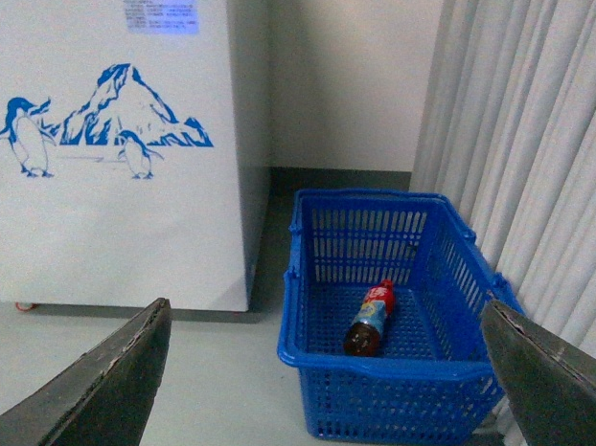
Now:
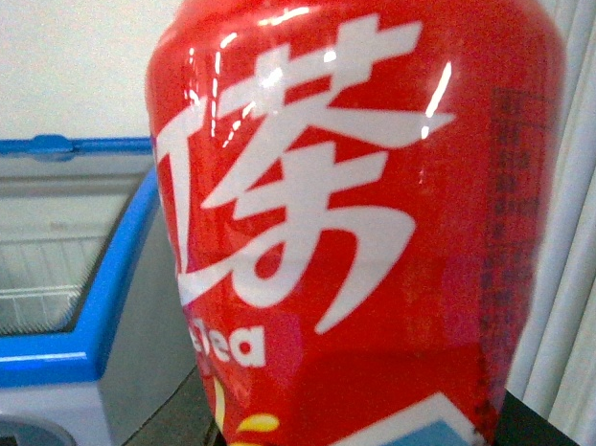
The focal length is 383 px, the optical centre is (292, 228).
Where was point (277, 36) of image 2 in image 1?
out of view
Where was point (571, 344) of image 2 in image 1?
out of view
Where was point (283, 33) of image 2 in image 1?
out of view
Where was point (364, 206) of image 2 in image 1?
out of view
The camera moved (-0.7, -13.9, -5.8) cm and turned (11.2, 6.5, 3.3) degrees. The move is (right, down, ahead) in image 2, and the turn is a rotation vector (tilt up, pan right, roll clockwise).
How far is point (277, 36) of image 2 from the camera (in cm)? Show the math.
Same point in image 1: out of view, so can't triangulate
Estimated depth ~ 5.5 cm
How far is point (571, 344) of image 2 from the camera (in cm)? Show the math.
Same point in image 1: out of view, so can't triangulate
Estimated depth ~ 41.6 cm
